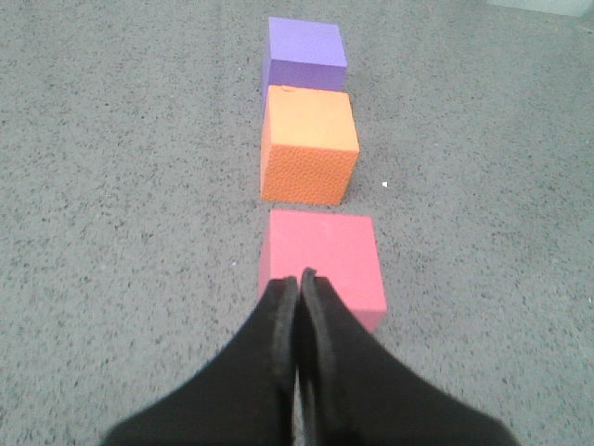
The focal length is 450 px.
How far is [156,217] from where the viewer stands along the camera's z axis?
31.1 centimetres

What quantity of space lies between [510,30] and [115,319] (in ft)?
1.853

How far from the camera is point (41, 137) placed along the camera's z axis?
34.0 centimetres

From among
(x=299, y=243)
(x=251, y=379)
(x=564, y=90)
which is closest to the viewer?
(x=251, y=379)

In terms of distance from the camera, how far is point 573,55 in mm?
564

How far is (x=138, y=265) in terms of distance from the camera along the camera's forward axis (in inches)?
11.28

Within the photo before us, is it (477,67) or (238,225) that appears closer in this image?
(238,225)

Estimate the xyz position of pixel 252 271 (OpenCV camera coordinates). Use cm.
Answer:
(-2.9, 4.5, 29.7)

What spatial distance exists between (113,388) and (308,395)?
0.606 feet

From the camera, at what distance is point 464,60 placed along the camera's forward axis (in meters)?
0.513

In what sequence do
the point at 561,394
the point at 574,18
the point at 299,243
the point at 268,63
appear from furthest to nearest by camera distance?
the point at 574,18, the point at 268,63, the point at 561,394, the point at 299,243

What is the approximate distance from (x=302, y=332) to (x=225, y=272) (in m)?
0.193

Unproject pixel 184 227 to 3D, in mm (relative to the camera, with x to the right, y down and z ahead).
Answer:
(-77, 17, 310)

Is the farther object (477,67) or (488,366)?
(477,67)

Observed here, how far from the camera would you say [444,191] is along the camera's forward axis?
37.4cm

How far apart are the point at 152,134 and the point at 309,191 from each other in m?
0.135

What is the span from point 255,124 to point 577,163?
11.85 inches

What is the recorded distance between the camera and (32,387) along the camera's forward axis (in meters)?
0.233

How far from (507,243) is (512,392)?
0.378 feet

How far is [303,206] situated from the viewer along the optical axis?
1.108 feet

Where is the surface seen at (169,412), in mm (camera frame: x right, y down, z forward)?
(-17, 28, 62)

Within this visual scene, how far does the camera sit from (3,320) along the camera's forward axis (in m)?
0.252

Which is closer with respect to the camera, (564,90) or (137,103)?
(137,103)
